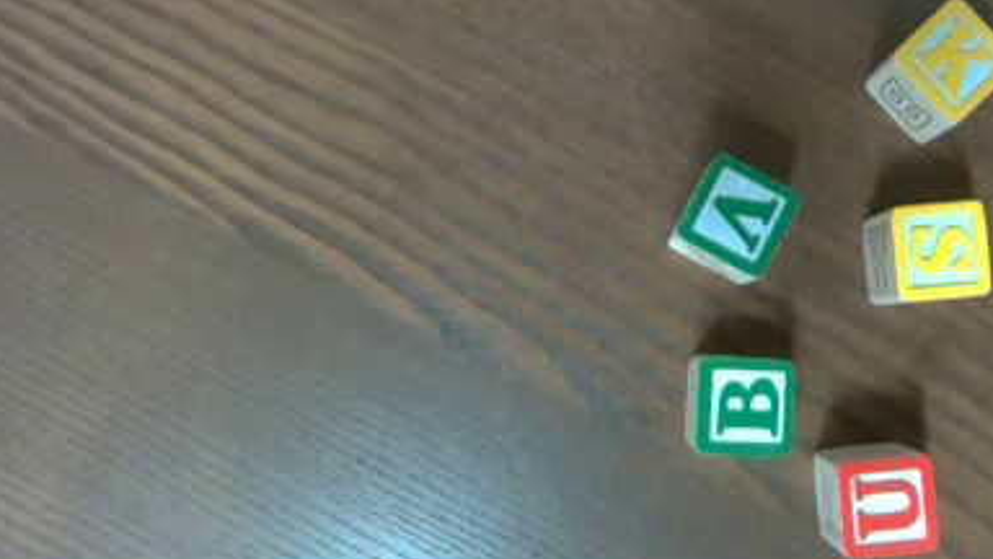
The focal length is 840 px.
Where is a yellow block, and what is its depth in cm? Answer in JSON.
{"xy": [958, 60], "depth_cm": 26.4}
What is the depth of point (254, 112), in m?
0.290
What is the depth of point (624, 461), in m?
0.290
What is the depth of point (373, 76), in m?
0.291
